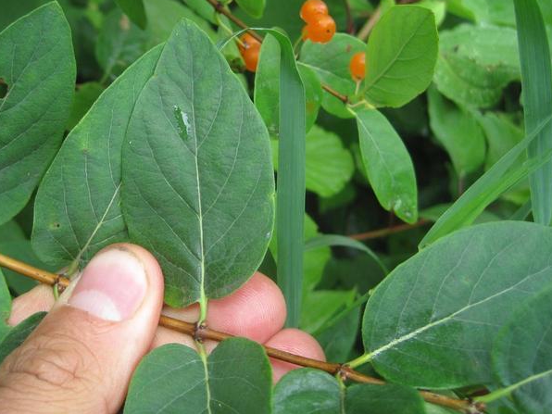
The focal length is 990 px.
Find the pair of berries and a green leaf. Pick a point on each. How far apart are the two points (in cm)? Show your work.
Pair of berries: pixel (317, 21), depth ~ 25.7 cm
Green leaf: pixel (196, 173), depth ~ 20.6 cm
Difference across the image ~ 5.1 cm
Depth difference = 25.7 - 20.6 = 5.1 cm
Total distance = sqrt(difference across the image**2 + depth difference**2) = sqrt(5.1**2 + 5.1**2) = 7.2 cm
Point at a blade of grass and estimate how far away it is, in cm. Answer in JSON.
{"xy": [489, 187], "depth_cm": 21.6}
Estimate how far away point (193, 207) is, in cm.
20.8
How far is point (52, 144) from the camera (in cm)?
21.4
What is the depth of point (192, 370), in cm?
20.2
